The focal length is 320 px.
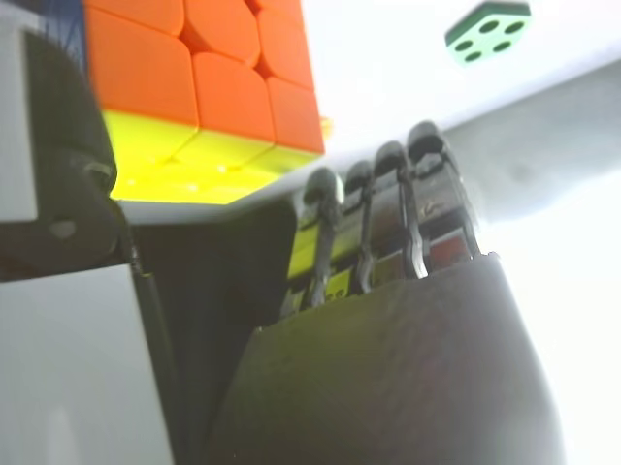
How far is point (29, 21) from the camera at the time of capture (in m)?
0.15

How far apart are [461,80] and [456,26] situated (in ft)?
0.28

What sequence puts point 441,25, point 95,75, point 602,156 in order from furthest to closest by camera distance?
point 602,156 → point 441,25 → point 95,75

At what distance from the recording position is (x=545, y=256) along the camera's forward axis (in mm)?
373

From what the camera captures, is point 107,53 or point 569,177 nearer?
point 107,53

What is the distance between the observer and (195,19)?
0.11 m

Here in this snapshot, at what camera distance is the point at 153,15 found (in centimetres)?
10.2

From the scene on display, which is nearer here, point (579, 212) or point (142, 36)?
point (142, 36)

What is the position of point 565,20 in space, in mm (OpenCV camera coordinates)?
(175, -170, 233)

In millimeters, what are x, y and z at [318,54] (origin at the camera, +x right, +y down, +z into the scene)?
(-9, -133, 221)

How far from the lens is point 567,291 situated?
0.36 m

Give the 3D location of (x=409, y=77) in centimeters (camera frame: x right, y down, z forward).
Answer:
(6.6, -14.6, 27.2)

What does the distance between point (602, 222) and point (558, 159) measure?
0.08 metres

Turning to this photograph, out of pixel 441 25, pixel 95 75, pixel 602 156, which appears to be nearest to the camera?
pixel 95 75

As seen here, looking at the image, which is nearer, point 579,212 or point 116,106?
point 116,106

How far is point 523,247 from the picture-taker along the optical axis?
1.271 ft

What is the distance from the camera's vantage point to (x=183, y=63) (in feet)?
0.35

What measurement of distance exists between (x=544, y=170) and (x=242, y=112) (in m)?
0.37

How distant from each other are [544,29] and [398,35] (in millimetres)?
123

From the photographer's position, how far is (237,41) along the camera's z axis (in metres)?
0.12

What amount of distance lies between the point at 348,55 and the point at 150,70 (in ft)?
0.55

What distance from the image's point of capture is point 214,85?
11.4cm

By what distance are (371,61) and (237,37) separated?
148mm
